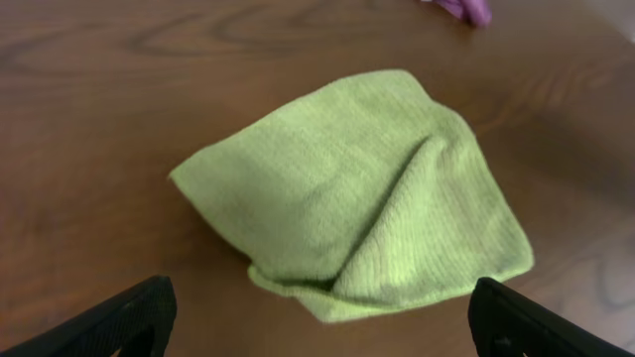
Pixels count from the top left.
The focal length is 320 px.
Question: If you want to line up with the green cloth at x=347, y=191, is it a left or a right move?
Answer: Right.

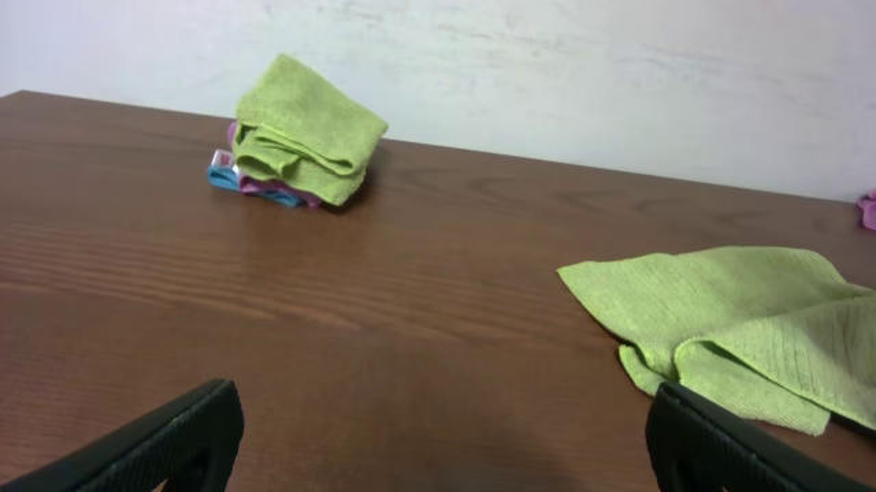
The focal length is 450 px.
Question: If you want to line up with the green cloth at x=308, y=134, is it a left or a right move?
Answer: Left.

